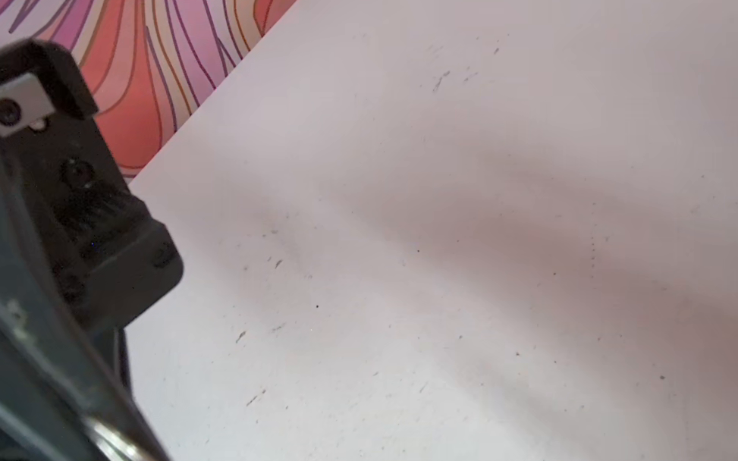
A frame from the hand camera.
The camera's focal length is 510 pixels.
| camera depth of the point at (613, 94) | 363 mm. |
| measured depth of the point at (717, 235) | 278 mm. |
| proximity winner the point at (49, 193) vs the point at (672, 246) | The point at (49, 193). |
